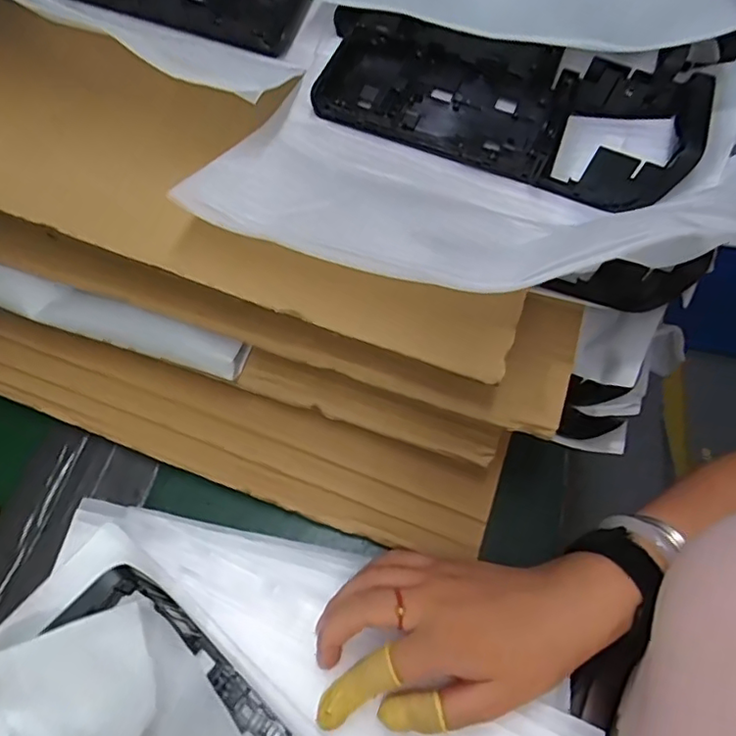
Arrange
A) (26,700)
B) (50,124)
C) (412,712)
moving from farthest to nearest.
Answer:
(50,124), (412,712), (26,700)

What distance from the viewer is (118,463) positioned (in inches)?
14.26

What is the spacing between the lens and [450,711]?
0.283 metres

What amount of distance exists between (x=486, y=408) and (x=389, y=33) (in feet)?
0.850

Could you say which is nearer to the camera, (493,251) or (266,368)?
(493,251)

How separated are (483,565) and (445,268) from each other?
17.3 cm

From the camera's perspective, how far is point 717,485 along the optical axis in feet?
1.217

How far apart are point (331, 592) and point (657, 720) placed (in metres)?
0.170

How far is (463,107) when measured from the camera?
0.353 m

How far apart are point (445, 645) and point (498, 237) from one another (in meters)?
0.208

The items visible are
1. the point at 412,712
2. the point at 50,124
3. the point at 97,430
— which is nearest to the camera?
the point at 412,712

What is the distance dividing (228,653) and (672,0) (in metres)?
0.460

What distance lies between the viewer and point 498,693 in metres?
0.285

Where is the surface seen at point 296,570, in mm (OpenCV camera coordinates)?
(-42, 119, 337)

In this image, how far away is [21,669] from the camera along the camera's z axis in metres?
0.251

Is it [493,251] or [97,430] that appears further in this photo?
[97,430]

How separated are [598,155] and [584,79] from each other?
71 mm

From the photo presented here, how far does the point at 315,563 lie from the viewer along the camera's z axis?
0.342 m

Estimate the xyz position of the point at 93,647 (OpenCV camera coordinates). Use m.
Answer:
(-0.121, 0.123, 0.251)

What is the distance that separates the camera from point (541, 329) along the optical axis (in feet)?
1.085

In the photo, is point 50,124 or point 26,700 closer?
point 26,700

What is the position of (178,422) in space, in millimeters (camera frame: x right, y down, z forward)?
(-126, 36, 377)

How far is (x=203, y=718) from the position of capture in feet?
0.868
